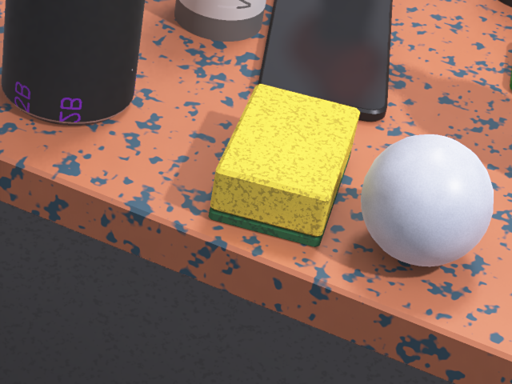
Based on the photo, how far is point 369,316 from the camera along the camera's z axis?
0.710 meters

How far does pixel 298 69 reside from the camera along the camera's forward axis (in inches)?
33.76

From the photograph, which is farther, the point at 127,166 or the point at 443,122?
the point at 443,122

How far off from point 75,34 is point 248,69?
0.144 metres

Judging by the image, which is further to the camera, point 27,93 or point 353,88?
point 353,88

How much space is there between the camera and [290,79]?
84.7 centimetres

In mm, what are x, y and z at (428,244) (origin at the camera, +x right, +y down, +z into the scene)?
(83, 25, 699)

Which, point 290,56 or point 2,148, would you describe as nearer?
point 2,148

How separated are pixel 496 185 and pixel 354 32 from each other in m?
0.156

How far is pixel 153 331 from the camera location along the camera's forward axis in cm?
197.5

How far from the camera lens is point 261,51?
88.4 cm

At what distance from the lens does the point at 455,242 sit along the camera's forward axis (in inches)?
27.60

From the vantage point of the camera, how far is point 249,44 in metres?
0.889

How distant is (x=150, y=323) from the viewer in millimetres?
1987

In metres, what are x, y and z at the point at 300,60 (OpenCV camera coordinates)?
(0.026, -0.079, 0.866)

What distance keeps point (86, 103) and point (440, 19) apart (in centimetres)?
28.1

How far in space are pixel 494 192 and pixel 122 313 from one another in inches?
49.21
